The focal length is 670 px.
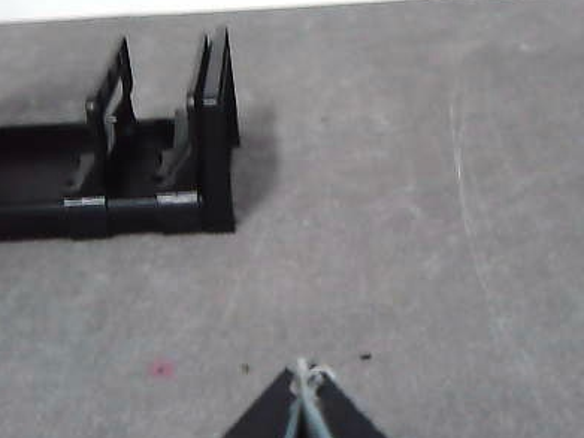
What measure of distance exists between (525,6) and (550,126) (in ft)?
0.950

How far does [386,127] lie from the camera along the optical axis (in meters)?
0.483

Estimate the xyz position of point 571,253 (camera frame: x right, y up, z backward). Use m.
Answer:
(0.145, -0.018, -0.348)

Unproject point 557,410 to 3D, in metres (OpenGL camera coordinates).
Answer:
(0.105, -0.076, -0.262)

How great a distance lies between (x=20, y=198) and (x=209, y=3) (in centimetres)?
40.6

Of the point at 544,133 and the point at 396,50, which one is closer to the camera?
the point at 544,133

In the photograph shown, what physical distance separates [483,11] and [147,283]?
1.669 feet

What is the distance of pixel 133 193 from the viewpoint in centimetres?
39.1

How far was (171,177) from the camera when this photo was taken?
383 mm

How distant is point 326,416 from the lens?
0.344 ft

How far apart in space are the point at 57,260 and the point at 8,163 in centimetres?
11.3

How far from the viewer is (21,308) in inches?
12.97

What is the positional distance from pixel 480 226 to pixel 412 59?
26.3 centimetres

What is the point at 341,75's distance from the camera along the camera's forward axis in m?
0.570

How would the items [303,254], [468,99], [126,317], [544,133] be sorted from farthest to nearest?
[468,99]
[544,133]
[303,254]
[126,317]

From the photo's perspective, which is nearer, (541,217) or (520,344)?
(520,344)

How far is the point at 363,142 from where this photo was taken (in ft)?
1.522

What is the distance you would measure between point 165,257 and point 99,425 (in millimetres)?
113

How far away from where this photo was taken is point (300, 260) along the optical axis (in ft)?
1.157

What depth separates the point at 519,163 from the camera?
0.429 metres

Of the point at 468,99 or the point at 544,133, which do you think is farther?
the point at 468,99

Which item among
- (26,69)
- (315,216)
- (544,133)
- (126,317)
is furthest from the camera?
(26,69)

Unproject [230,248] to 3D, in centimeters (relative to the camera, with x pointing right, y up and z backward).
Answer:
(-3.3, -1.6, -36.5)
